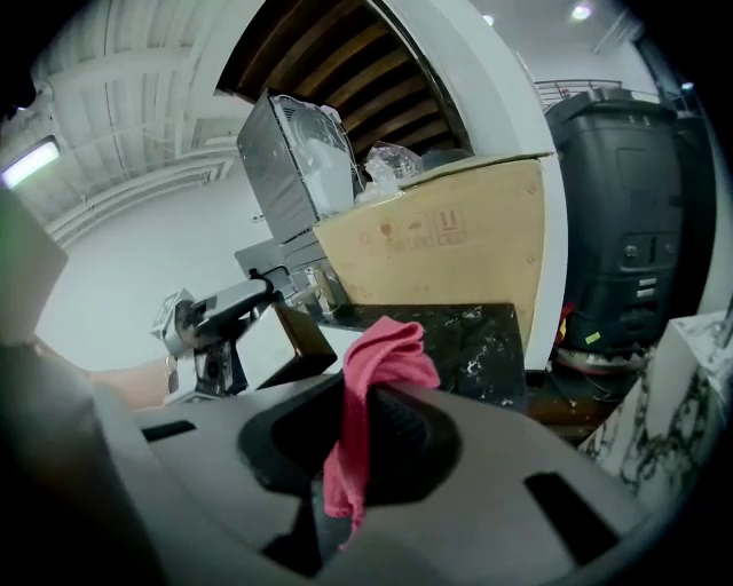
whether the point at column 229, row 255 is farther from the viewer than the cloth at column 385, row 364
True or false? true
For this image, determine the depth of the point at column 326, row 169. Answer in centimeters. ~77 centimeters
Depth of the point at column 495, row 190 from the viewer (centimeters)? ~20 centimeters
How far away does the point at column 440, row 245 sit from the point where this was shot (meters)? ~0.30 meters
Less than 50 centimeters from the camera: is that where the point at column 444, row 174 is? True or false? true
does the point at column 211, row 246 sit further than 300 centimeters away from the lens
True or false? false
